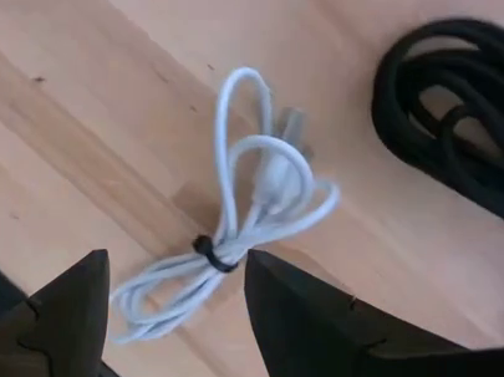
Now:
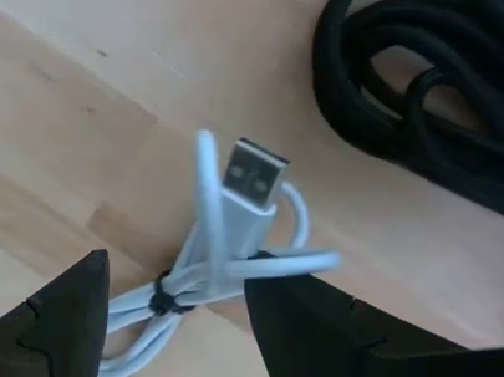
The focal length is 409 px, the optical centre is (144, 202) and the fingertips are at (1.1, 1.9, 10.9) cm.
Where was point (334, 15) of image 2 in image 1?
[394, 57]
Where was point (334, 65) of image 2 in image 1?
[389, 94]
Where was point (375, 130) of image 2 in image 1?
[415, 145]
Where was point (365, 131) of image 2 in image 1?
[409, 146]
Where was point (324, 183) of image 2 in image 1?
[368, 182]
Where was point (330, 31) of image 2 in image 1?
[389, 68]
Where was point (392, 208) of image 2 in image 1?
[422, 211]
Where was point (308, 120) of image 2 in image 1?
[363, 132]
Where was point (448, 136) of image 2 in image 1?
[473, 156]
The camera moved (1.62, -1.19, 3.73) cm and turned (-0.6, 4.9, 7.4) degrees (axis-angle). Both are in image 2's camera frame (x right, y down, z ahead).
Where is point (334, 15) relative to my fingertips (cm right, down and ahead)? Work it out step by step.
Same point in image 1: (394, 57)
Lens distortion: small
Without the rotation = (394, 57) rotated by (0.6, -4.9, -7.4) degrees = (329, 31)
Parallax in y = 31 - 15 = 16 px
Pixels from centre = 31 - 202 = -171 px
Depth = (focal length · move down - pixels from centre · move ahead) / parallax = (409 · (-1.19) - (-171) · 3.73) / 16 = (-486.71 - (-637.83)) / 16 = 151.12 / 16 = 9.4 cm
Right of the camera = (x - centre x) · depth / focal length = (334 - 144) · 9.4 / 409 = 4.4 cm
Down from the camera = (y - centre y) · depth / focal length = (15 - 202) · 9.4 / 409 = -4.3 cm
Offset = (right, down, depth) - fingertips = (4.4, -4.3, 9.4) - (1.1, 1.9, 10.9) = (3.3, -6.2, -1.5) cm
Between the fingers? no
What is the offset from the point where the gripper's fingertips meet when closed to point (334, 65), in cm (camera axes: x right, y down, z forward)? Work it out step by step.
Same point in image 1: (389, 94)
Lens distortion: small
Without the rotation = (389, 94) rotated by (0.6, -4.9, -7.4) degrees = (329, 67)
Parallax in x = 329 - 334 = -5 px, too small to triangulate
Depth ≈ 9.2 cm
Right of the camera = (x - centre x) · depth / focal length = (334 - 144) · 9.2 / 409 = 4.3 cm
Down from the camera = (y - centre y) · depth / focal length = (65 - 202) · 9.2 / 409 = -3.1 cm
Offset = (right, down, depth) - fingertips = (4.3, -3.1, 9.2) - (1.1, 1.9, 10.9) = (3.2, -5.0, -1.7) cm
Between the fingers? no
